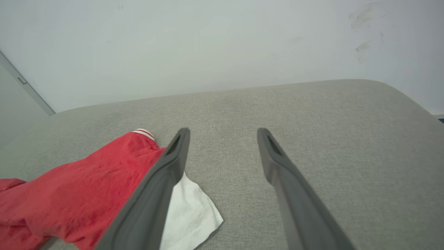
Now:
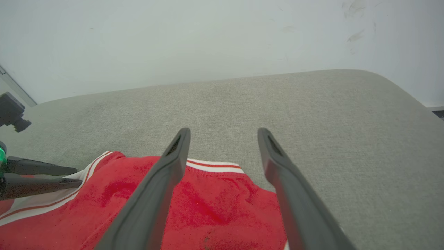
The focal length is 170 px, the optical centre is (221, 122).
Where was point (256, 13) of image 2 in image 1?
[265, 26]
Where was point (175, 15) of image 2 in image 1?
[188, 29]
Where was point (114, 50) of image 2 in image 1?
[129, 62]
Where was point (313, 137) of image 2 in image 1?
[323, 147]
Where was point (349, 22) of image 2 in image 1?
[356, 33]
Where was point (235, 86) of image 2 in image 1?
[245, 97]
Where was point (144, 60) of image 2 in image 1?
[158, 71]
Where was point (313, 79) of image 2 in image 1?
[321, 89]
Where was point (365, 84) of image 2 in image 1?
[373, 94]
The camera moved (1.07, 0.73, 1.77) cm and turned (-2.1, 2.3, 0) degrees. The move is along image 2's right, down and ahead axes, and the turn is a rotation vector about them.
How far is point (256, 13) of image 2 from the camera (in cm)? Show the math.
Same point in image 1: (265, 26)
Lens distortion: small
Corrected for the turn = (265, 26) rotated by (2.1, -2.3, 0) degrees = (259, 19)
Disparity in y = 19 - 13 = 6 px, too small to triangulate
Depth by eye ≈ 50.2 cm
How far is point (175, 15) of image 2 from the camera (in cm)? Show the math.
Same point in image 1: (188, 29)
Lens distortion: small
Corrected for the turn = (188, 29) rotated by (2.1, -2.3, 0) degrees = (180, 20)
Disparity in x = 180 - 175 = 5 px, too small to triangulate
Depth by eye ≈ 52.4 cm
